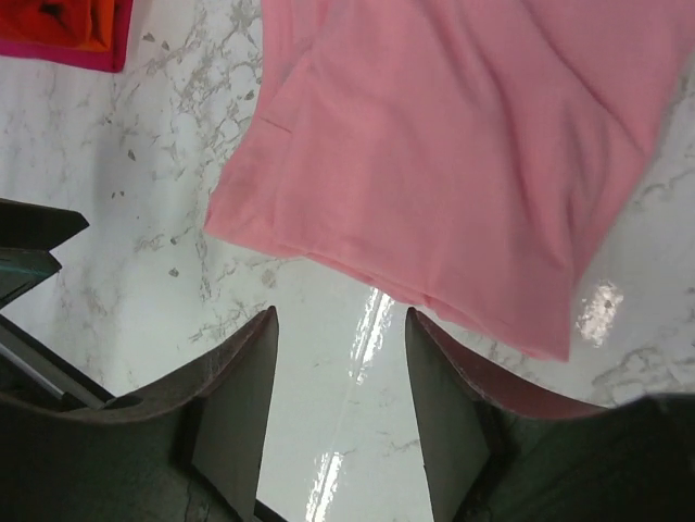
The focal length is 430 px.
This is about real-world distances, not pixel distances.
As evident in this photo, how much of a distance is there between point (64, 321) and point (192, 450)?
1.396 feet

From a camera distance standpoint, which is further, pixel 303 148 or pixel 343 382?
pixel 343 382

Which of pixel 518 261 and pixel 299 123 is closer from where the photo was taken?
pixel 518 261

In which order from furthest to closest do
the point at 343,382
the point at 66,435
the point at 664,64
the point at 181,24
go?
the point at 181,24
the point at 343,382
the point at 664,64
the point at 66,435

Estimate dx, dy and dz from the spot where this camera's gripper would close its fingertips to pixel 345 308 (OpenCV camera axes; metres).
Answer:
(0.002, 0.009, 0.124)

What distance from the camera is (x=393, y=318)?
259mm

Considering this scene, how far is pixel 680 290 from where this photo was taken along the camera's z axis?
195 millimetres

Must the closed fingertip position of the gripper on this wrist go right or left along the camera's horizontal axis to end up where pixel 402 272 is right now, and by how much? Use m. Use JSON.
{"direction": "right", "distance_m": 0.034}

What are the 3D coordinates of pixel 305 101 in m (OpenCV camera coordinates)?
(-0.024, -0.095, 0.252)

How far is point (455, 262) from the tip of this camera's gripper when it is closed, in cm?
9.7

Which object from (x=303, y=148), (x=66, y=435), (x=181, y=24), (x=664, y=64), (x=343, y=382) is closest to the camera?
(x=66, y=435)

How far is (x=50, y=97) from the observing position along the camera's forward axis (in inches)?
15.26

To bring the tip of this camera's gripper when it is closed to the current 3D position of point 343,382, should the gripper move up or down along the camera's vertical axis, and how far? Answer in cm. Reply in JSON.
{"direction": "down", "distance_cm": 5.8}

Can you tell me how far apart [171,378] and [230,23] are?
0.921ft

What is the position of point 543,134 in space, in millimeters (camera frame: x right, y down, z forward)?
(96, -62, 206)

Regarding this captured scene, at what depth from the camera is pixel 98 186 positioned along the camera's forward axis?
0.37 metres

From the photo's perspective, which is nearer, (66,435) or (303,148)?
(66,435)

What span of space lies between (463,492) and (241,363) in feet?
0.18

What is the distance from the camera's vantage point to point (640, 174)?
0.20 m

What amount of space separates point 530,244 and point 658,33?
0.11m

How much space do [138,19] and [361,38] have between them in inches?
8.23

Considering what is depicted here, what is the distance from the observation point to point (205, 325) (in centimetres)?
32.9

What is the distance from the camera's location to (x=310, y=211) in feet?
0.84

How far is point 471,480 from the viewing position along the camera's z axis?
74mm

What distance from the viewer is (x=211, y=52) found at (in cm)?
30.1

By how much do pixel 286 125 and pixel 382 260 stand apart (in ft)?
0.34

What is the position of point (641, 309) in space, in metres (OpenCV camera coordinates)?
(0.142, 0.023, 0.202)
